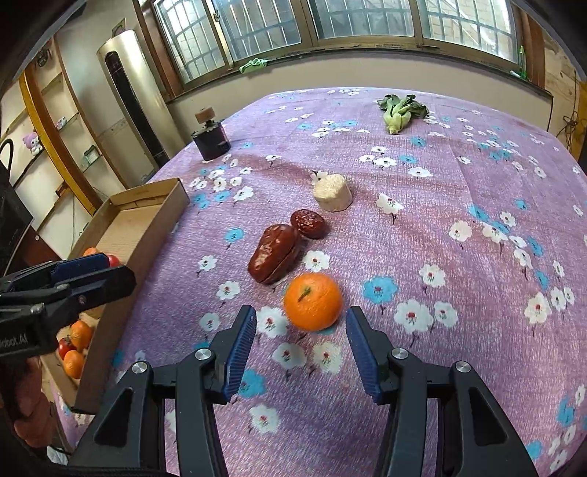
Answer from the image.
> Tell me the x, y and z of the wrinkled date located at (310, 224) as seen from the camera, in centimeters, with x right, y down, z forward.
(0.9, -2.2, 17.8)
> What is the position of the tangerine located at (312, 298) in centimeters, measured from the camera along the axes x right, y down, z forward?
(0.8, 2.6, 12.5)
